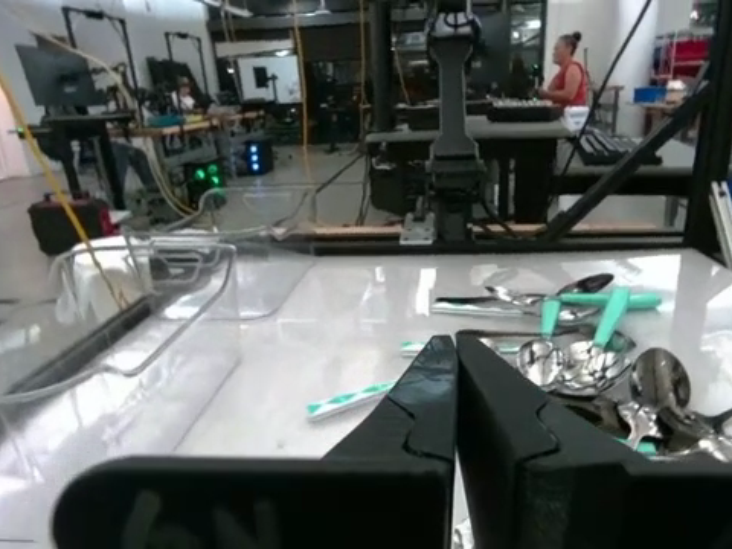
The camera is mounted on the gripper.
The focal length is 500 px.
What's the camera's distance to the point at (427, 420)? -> 6.7 cm
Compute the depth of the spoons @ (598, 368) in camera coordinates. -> 41.9 cm
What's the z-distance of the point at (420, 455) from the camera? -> 5.8 cm
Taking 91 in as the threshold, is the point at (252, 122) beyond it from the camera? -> yes
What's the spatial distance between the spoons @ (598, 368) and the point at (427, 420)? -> 40.8 cm
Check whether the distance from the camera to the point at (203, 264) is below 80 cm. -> yes
